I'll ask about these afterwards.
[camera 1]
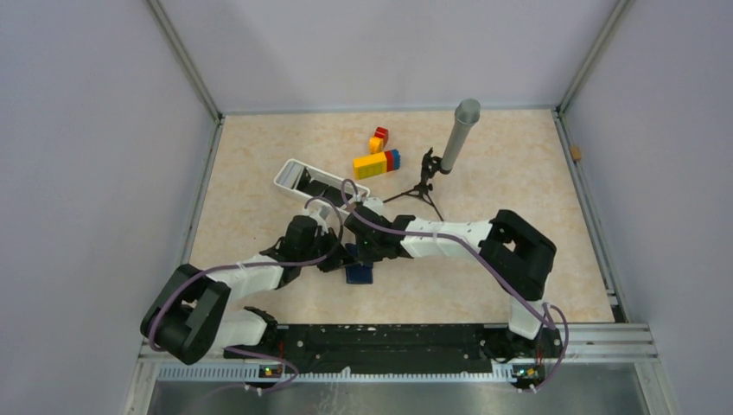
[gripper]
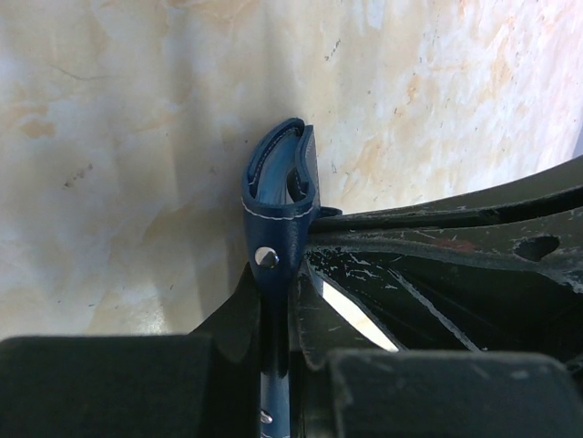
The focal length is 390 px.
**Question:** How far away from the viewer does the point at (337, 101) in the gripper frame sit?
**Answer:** Roughly 0.174 m

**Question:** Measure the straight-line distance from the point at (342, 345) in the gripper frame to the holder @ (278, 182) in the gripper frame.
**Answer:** Roughly 0.063 m

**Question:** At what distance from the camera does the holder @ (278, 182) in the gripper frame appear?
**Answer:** Roughly 0.125 m

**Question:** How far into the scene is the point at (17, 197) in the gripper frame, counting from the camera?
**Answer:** Roughly 0.096 m

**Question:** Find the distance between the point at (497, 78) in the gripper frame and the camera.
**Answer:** Roughly 0.300 m

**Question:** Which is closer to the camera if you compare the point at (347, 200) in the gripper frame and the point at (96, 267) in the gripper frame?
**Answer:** The point at (96, 267) in the gripper frame

